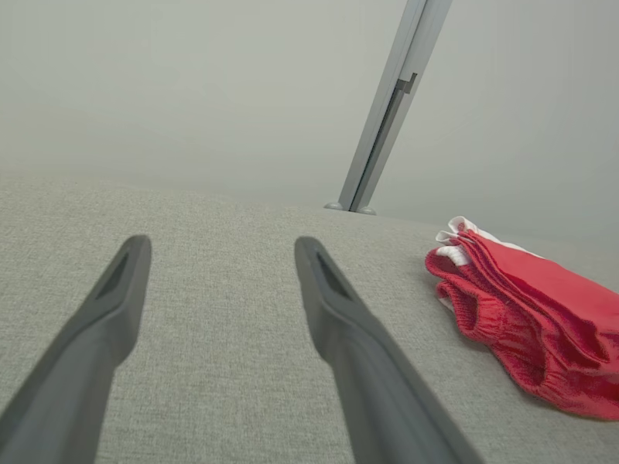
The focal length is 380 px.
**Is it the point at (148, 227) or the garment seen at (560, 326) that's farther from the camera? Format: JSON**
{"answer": "point at (148, 227)"}

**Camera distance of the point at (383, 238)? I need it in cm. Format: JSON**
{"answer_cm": 41.7}

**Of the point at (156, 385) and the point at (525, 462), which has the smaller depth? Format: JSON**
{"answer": "point at (156, 385)"}

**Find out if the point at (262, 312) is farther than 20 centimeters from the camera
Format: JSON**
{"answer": true}

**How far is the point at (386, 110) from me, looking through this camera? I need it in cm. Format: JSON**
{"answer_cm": 73.5}

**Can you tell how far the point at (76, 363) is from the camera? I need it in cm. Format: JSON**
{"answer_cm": 6.2}

